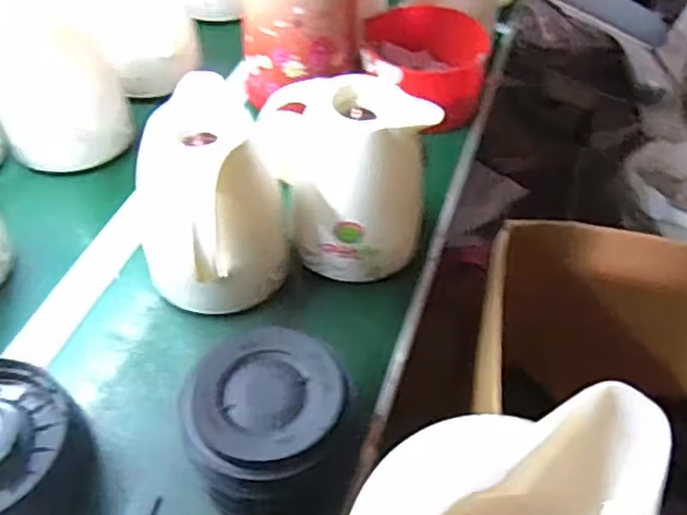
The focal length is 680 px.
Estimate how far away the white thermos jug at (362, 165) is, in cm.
70.6
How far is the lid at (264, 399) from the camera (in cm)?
56.1
